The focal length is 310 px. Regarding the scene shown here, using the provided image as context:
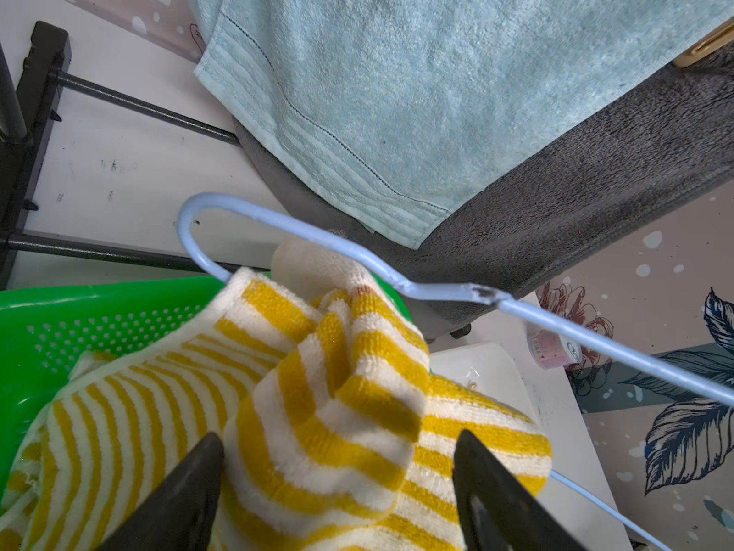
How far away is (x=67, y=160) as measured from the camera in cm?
28.0

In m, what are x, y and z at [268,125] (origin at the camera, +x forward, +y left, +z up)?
(0.323, 0.108, 0.152)

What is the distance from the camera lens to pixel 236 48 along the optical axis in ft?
0.957

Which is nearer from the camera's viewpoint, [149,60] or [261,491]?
[261,491]

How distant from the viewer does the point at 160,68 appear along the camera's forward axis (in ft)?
1.279

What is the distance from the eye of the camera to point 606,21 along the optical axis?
195 millimetres

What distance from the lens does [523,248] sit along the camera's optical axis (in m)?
0.330

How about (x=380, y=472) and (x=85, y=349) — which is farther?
(x=85, y=349)

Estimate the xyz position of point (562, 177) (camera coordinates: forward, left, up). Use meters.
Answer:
(0.278, -0.164, 0.078)

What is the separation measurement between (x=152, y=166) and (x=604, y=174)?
1.458 ft

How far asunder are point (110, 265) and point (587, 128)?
1.390 feet

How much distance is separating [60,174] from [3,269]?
107 millimetres

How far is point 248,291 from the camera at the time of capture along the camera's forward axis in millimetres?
117

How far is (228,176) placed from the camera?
39.1 centimetres

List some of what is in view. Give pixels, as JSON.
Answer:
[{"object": "light blue wire hanger", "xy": [422, 288]}]

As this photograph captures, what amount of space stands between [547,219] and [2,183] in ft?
1.558

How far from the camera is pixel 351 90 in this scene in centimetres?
26.1

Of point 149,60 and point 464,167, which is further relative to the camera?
point 149,60
